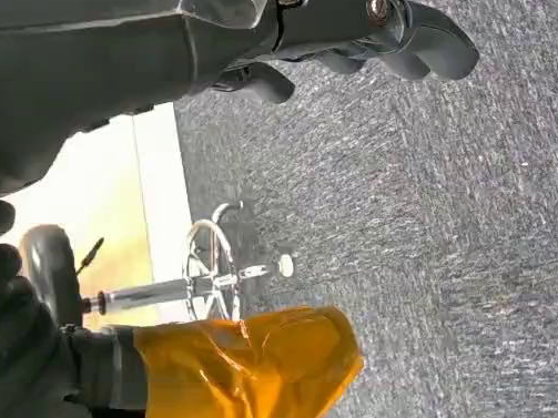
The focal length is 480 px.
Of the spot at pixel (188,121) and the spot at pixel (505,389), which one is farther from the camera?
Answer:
The spot at pixel (188,121).
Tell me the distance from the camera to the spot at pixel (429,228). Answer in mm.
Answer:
Approximately 743 mm.
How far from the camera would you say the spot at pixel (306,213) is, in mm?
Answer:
Approximately 1016 mm.
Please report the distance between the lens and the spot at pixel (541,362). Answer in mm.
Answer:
Approximately 601 mm.
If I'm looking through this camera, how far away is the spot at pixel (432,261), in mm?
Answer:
Approximately 745 mm.
